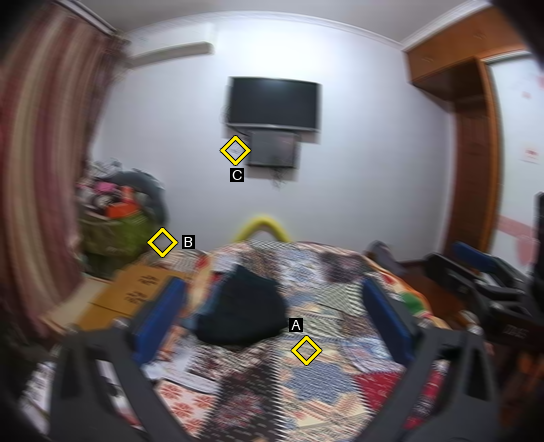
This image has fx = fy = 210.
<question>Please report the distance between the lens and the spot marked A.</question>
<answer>41.5 cm</answer>
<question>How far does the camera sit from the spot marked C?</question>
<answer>160.9 cm</answer>
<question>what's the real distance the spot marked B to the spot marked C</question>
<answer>106.7 cm</answer>
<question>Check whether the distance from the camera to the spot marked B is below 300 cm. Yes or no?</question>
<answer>yes</answer>
